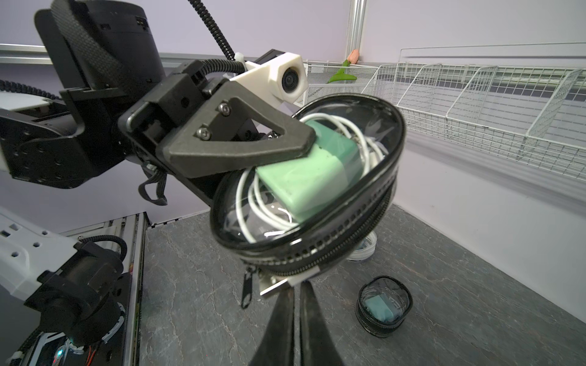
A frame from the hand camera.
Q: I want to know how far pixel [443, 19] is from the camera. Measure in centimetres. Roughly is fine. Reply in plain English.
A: Pixel [443, 19] sits 49cm from the camera.
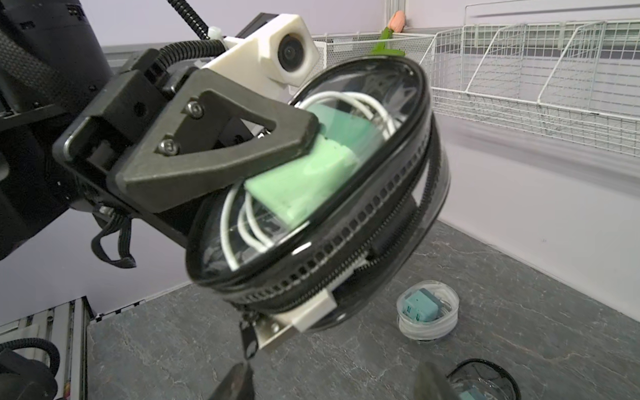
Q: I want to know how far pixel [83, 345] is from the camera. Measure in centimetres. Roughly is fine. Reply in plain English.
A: Pixel [83, 345] sits 56cm from the camera.
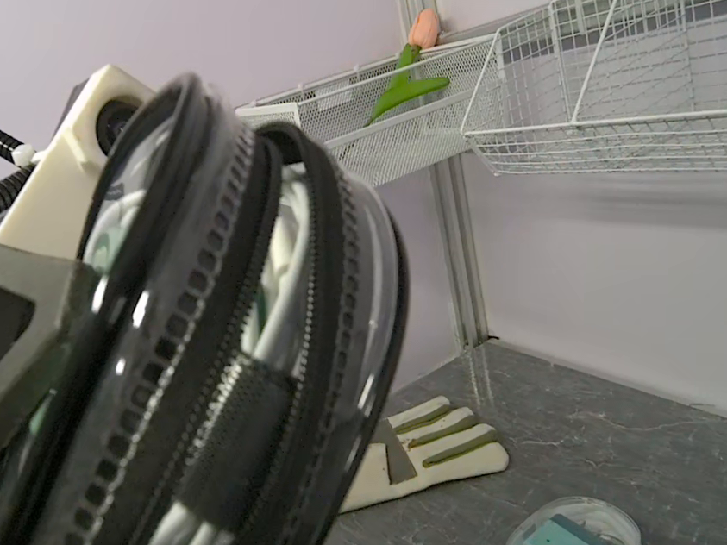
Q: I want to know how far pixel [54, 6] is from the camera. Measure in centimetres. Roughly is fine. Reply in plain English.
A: Pixel [54, 6] sits 56cm from the camera.
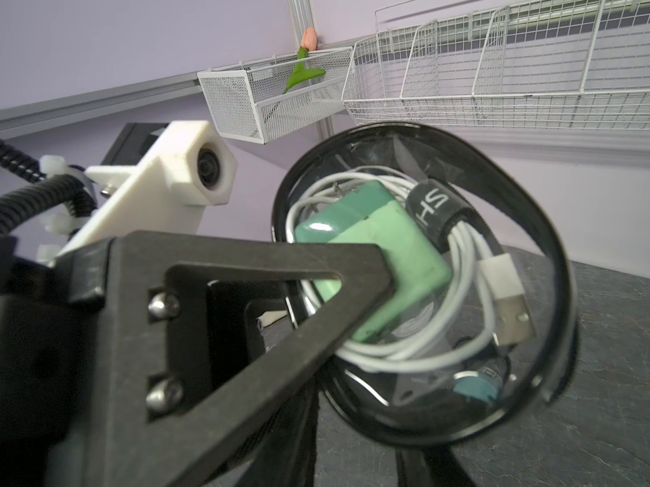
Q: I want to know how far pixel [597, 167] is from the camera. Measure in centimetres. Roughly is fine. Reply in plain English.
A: Pixel [597, 167] sits 40cm from the camera.
